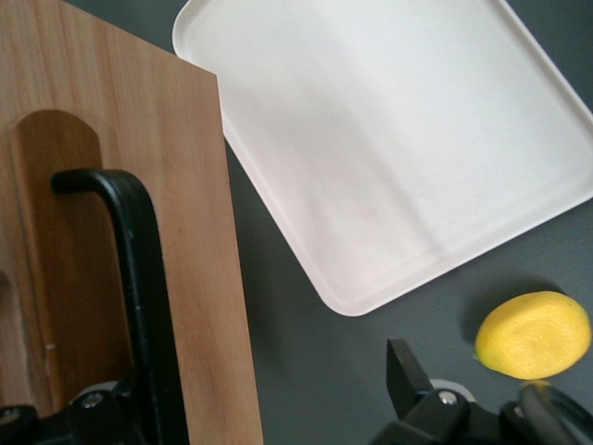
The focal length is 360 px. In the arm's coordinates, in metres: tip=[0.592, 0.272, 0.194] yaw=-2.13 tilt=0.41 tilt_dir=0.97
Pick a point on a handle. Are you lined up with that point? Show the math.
Handle: at (139, 260)
Spot straight below the gripper: (379, 253)
Offset right in the picture ≈ -0.024 m
Offset up in the picture ≈ 0.046 m
Picture right, in the arm's axes = (cos(yaw), sin(yaw)) = (cos(-2.13), sin(-2.13)) = (-0.531, -0.848)
Picture up, in the arm's axes = (-sin(yaw), cos(yaw)) = (0.848, -0.531)
Move = offset right × picture right + offset up × picture up = -0.024 × (-0.531, -0.848) + 0.046 × (0.848, -0.531) = (0.052, -0.004) m
Target = tip + move = (0.592, 0.272) + (0.052, -0.004) = (0.644, 0.268) m
Distance to move = √(0.052² + (-0.004)²) = 0.052 m
Lined up (within 0.02 m)? 0.052 ≥ 0.02, so no
